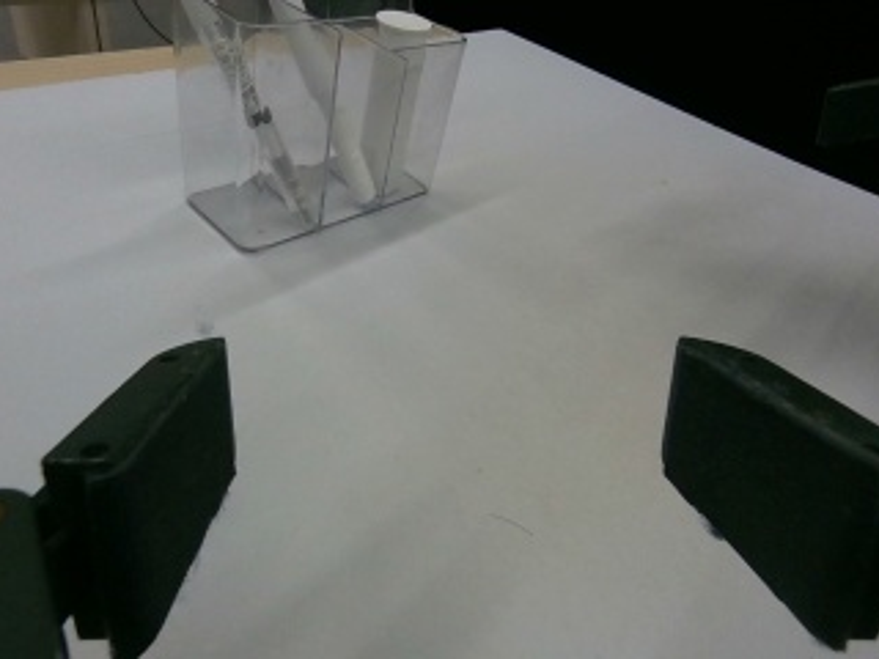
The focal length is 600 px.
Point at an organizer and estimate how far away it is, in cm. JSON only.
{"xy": [317, 81], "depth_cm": 24.2}
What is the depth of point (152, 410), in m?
0.073
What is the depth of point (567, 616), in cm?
17.6
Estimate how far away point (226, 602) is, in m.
0.162
